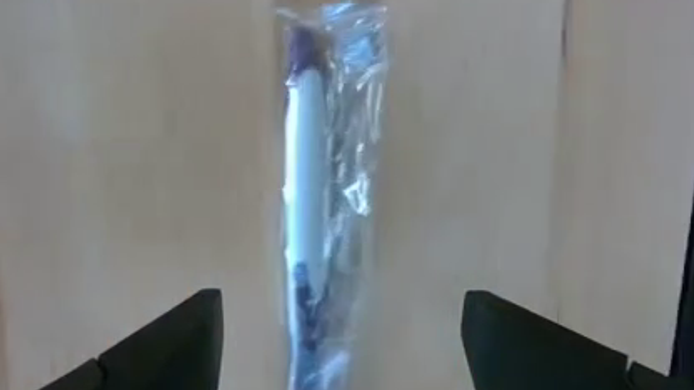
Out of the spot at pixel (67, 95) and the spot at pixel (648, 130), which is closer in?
spot at pixel (67, 95)

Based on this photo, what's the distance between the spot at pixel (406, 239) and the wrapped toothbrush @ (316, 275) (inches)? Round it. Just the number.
1

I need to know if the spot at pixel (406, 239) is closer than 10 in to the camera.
yes

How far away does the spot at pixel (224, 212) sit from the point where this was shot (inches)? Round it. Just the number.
6

